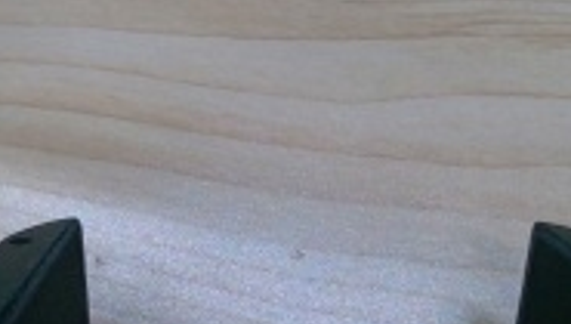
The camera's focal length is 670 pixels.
> Range to the surface at (195, 310)? I need it in centimeters.
10.4 centimetres
> Can you tell if the surface at (128, 236) is closer to the camera than the surface at (171, 13)?
yes
> For this photo, is the surface at (550, 38) or the surface at (313, 192) closer to the camera?
the surface at (313, 192)
> Compared with the surface at (263, 106), is the surface at (322, 303) farther from the camera?
no
> The surface at (263, 106) to the surface at (171, 13), how far? I need it in centimeters.
3.1 centimetres
